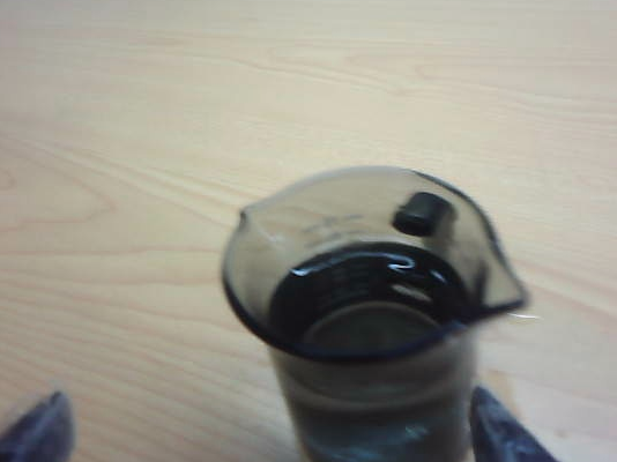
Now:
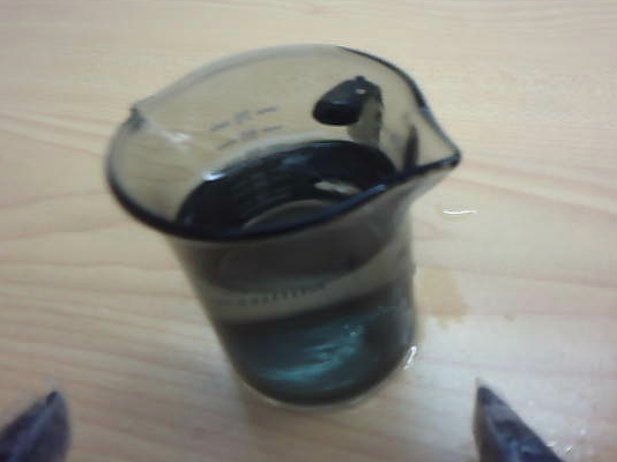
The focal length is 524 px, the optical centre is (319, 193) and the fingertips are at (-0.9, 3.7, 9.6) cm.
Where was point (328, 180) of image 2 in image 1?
[402, 283]
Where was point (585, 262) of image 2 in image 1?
out of view
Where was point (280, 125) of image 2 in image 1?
[362, 229]
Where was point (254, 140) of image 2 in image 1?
[338, 240]
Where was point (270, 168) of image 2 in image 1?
[351, 265]
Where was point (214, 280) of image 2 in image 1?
[298, 379]
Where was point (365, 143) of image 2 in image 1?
[437, 254]
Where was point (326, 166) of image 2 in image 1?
[401, 271]
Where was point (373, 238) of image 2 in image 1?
[441, 364]
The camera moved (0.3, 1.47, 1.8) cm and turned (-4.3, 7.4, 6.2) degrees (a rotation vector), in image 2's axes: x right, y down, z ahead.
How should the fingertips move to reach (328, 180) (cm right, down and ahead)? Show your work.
Same point in image 1: (402, 283)
Lens distortion: small
With the camera's turn undone = (402, 283) rotated by (4.3, -7.4, -6.2) degrees = (340, 236)
Disparity in y = 236 - 180 = 56 px
Pixels from centre = 236 - 193 = 43 px
Depth = (focal length * move down - pixels from centre * move ahead) / disparity = (524 * 1.47 - 43 * 1.8) / 56 = (770.28 - 77.4) / 56 = 692.88 / 56 = 12.4 cm
Right of the camera = (x - centre x) * depth / focal length = (328 - 319) * 12.4 / 524 = 0.2 cm
Down from the camera = (y - centre y) * depth / focal length = (180 - 193) * 12.4 / 524 = -0.3 cm
Offset = (right, down, depth) - fingertips = (0.2, -0.3, 12.4) - (-0.9, 3.7, 9.6) = (1.1, -4.0, 2.8) cm
Is that point where the fingertips would close? no
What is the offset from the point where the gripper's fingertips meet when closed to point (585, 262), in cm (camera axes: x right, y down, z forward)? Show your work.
Same point in image 1: out of view, so can't triangulate
Depth: about 14.0 cm
Right of the camera = (x - centre x) * depth / focal length = (585 - 319) * 14.0 / 524 = 7.1 cm
Down from the camera = (y - centre y) * depth / focal length = (262 - 193) * 14.0 / 524 = 1.8 cm
Offset = (right, down, depth) - fingertips = (7.1, 1.8, 14.0) - (-0.9, 3.7, 9.6) = (8.0, -1.9, 4.4) cm
Is that point where the fingertips would close? no
